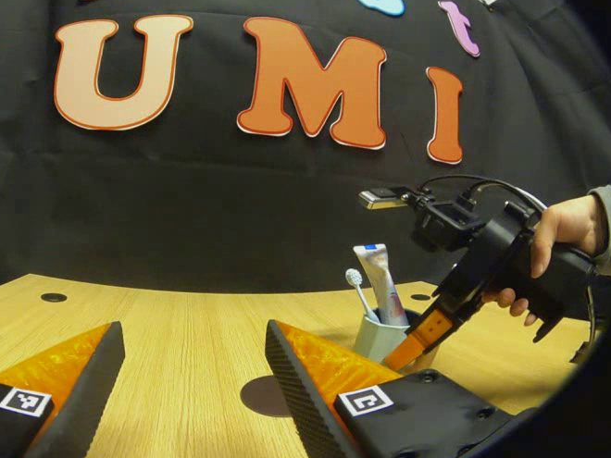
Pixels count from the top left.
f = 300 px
distance from camera to the coaster @ (259, 393): 0.330 metres.
distance the coaster @ (259, 393) to point (184, 409): 0.099 metres.
sensor-to-point (184, 409) distance: 0.267 metres.
